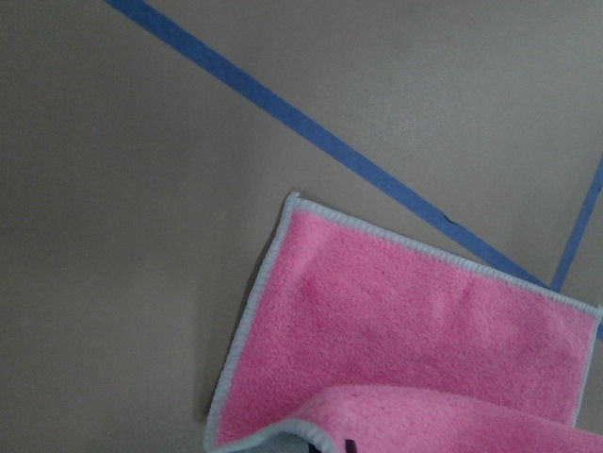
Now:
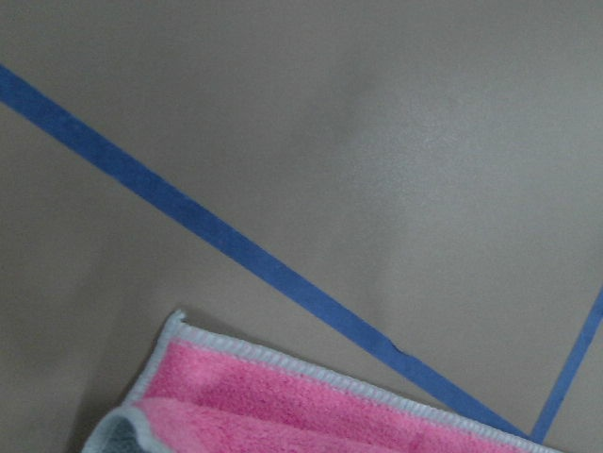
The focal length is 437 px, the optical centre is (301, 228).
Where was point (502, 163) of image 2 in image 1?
[515, 72]
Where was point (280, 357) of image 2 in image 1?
[367, 225]
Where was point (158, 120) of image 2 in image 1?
[265, 46]
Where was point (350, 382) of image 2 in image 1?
[417, 244]
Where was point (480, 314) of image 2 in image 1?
[506, 191]
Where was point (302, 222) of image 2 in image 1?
[373, 122]
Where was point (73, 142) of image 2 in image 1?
[208, 65]
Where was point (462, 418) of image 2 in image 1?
[499, 272]
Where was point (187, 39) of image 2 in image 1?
out of view
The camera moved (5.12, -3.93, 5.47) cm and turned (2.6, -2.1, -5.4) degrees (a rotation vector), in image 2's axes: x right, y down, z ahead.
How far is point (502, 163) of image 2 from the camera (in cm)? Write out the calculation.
Match in image 1: (515, 72)
Lens distortion: small
With the camera's turn undone = (515, 72) rotated by (-2.6, 2.1, 5.4) degrees = (545, 113)
Disparity in y = 113 - 163 = -50 px
Pixels from centre = 113 - 228 = -115 px
Depth = (focal length · move down - pixels from centre · move ahead) / disparity = (437 · (-3.93) - (-115) · 5.47) / (-50) = (-1717.41 - (-629.05)) / (-50) = -1088.36 / (-50) = 21.8 cm
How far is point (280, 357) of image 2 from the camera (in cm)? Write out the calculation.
Match in image 1: (367, 225)
Lens distortion: small
With the camera's turn undone = (367, 225) rotated by (-2.6, 2.1, 5.4) degrees = (383, 252)
Disparity in y = 252 - 357 = -105 px
Pixels from centre = 252 - 228 = 24 px
Depth = (focal length · move down - pixels from centre · move ahead) / disparity = (437 · (-3.93) - 24 · 5.47) / (-105) = (-1717.41 - 131.28) / (-105) = -1848.69 / (-105) = 17.6 cm
